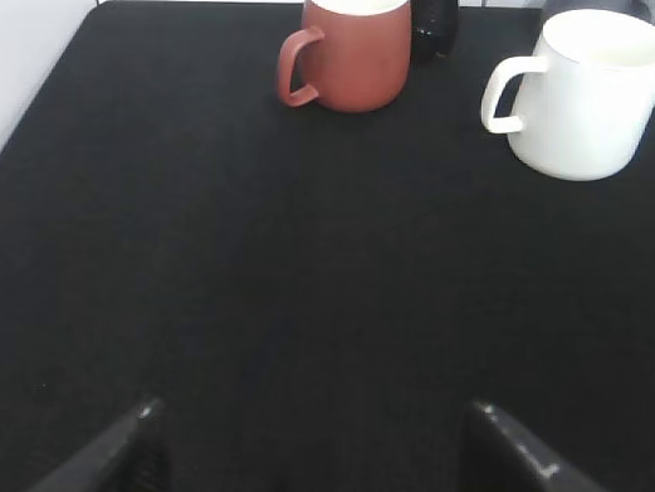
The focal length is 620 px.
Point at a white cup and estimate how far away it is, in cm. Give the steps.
Pixel: (595, 69)
Edge pixels: (503, 60), (648, 119)
Size in pixels = √((648 − 503)² + (119 − 60)²) = 157 px
Physical size ≈ 10.0 cm
Distance from the camera = focal length × physical size / size in pixels = 620 × 10.0 / 157 = 39.5 cm
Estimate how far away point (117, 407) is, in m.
0.30
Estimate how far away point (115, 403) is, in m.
0.31
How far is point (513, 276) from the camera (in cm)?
35.9
